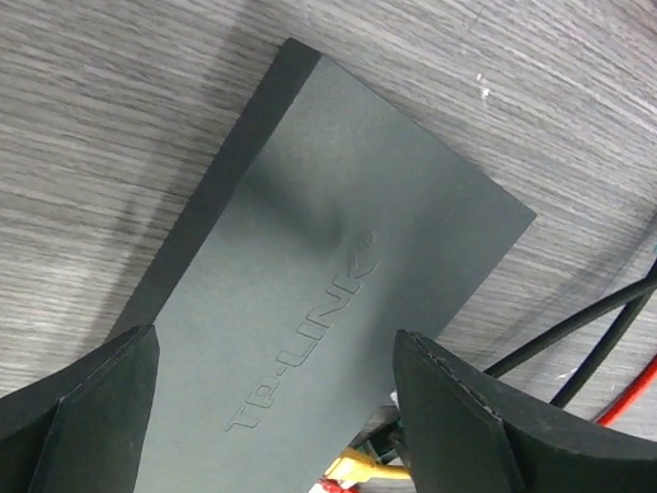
1. What distance separates the spot at pixel (135,297) from the camera? A rough figure will do.
171 millimeters.
2. i need the depth for the spot at pixel (650,33)
A rough figure will do.
204 millimeters.
3. From the camera, how far is the spot at pixel (544,336)? A rough figure will do.
255 millimeters.
4. Which of these is closer to the viewer: the spot at pixel (145,141) or the spot at pixel (519,40)?
The spot at pixel (145,141).
